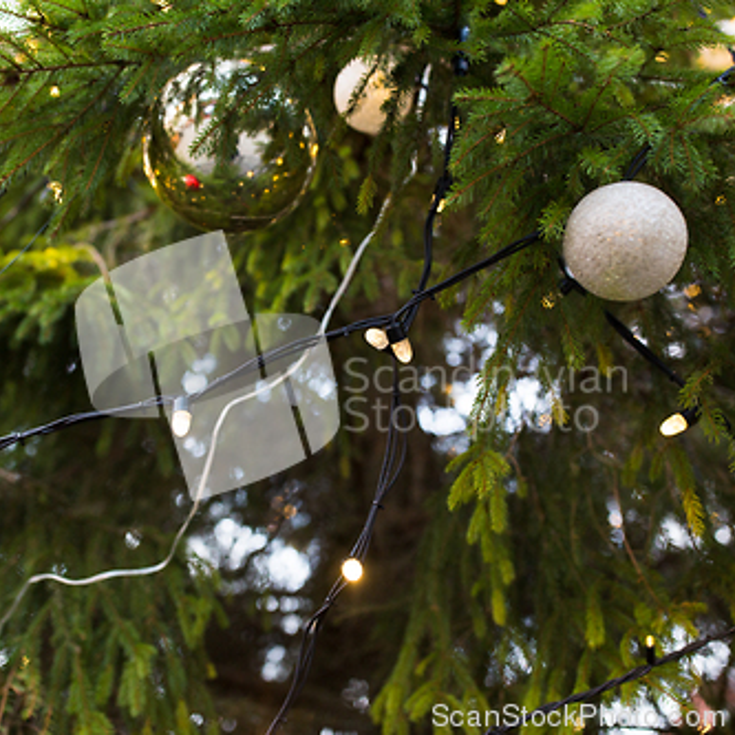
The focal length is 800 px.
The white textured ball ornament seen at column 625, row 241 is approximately 7.2 centimetres in width.
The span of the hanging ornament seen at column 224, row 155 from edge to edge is 11.7 centimetres.
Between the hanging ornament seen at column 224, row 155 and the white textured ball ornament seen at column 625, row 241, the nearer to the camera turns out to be the white textured ball ornament.
